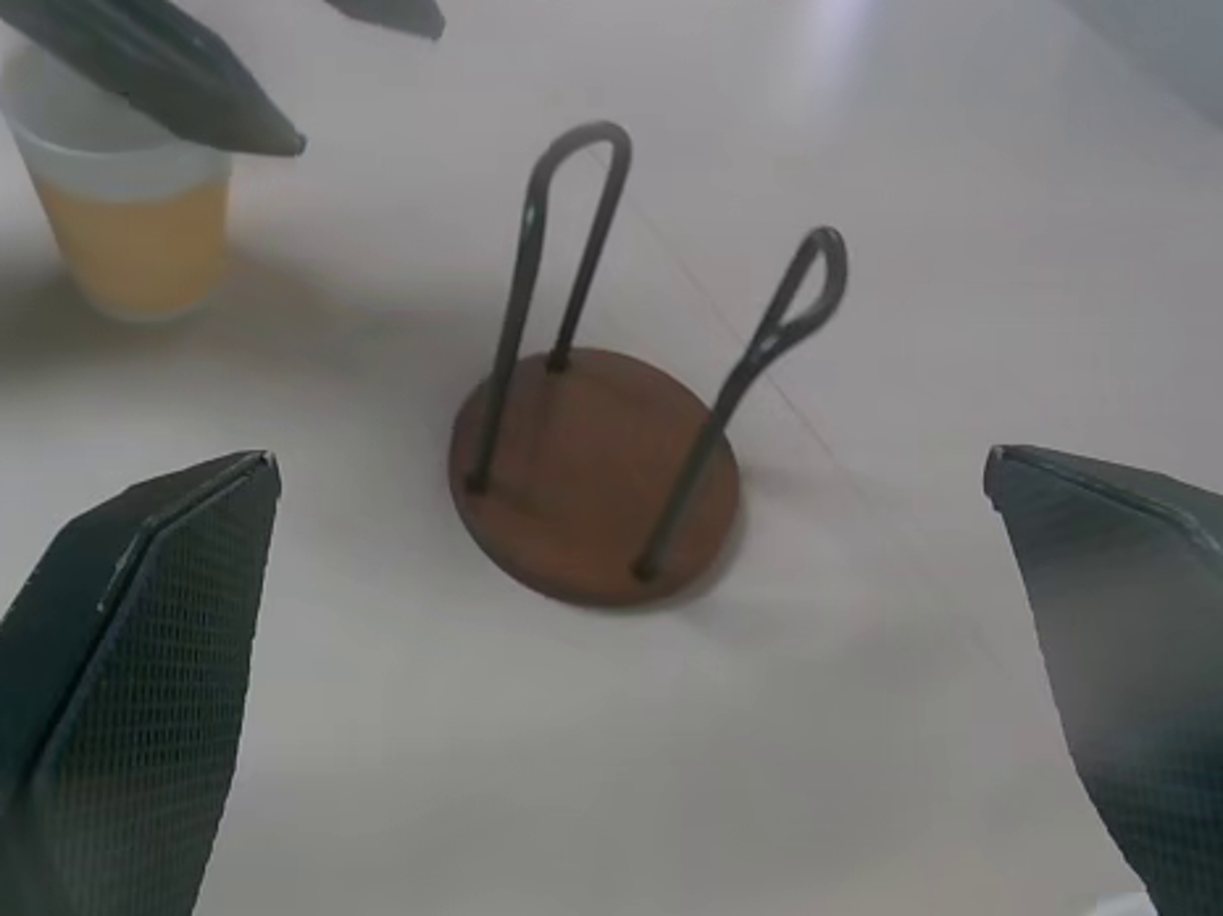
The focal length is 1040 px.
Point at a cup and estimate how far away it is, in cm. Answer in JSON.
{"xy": [132, 196], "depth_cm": 32.1}
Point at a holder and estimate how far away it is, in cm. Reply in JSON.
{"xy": [569, 440], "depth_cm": 36.9}
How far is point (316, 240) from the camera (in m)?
0.41
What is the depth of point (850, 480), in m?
0.39
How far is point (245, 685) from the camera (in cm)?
9.1
